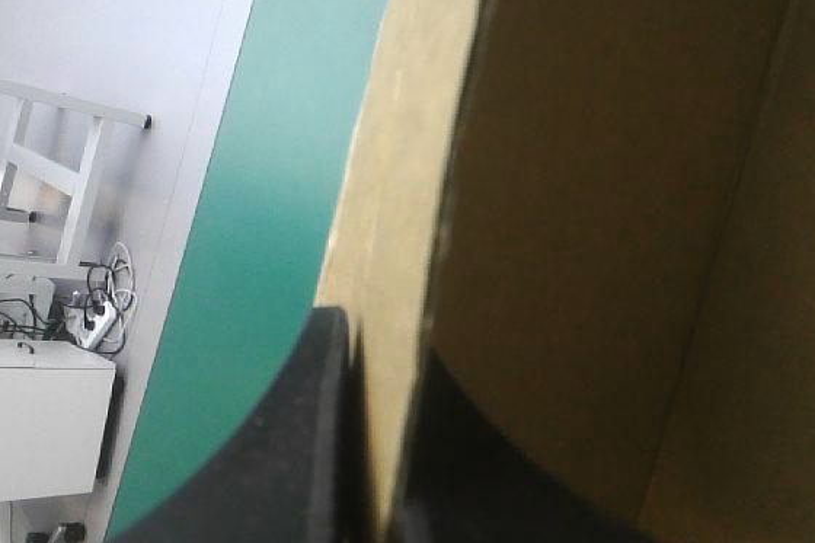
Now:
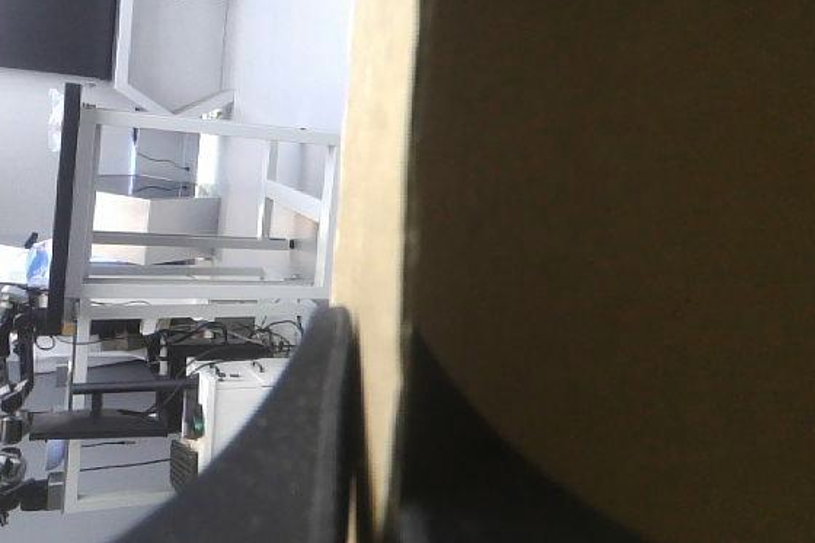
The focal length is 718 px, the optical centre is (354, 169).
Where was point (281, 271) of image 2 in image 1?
[15, 245]
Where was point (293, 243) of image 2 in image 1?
[34, 216]
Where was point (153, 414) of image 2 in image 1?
out of view
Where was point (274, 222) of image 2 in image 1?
[14, 190]
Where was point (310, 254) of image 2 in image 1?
[54, 229]
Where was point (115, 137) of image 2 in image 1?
out of view
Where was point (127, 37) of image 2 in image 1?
out of view
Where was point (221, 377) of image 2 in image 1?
out of view
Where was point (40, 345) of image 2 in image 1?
out of view
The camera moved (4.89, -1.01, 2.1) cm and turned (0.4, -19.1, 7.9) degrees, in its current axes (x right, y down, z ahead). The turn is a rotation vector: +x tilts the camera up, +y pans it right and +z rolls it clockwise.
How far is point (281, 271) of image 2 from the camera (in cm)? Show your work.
In image 1: (15, 245)
Lens distortion: small
Without the rotation = (15, 245) rotated by (-0.4, 19.1, -7.9) degrees = (288, 269)
Parallax in x = 288 − 281 = 7 px, too small to triangulate
Depth by eye ≈ 356.4 cm
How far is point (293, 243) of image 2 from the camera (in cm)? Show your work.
In image 1: (34, 216)
Lens distortion: small
Without the rotation = (34, 216) rotated by (-0.4, 19.1, -7.9) degrees = (300, 241)
Parallax in x = 300 − 293 = 7 px, too small to triangulate
Depth by eye ≈ 348.3 cm
